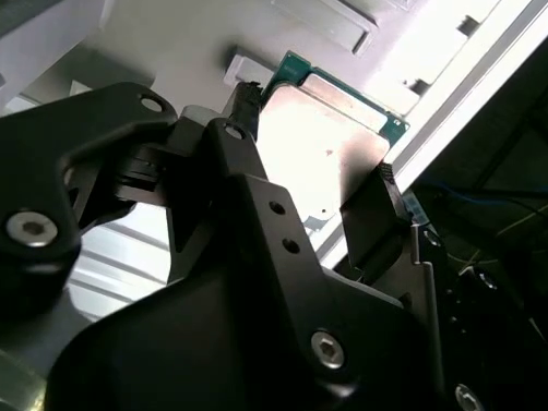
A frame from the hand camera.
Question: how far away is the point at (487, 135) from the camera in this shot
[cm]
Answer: Around 114.6 centimetres

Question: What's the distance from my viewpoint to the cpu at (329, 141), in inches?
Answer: Around 5.7 inches

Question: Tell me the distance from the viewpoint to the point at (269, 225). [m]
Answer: Around 0.084 metres

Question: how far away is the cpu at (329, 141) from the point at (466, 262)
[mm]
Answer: Around 1440 millimetres

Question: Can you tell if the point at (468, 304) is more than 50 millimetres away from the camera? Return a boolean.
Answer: True

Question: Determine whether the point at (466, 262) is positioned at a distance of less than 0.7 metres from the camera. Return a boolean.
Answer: False

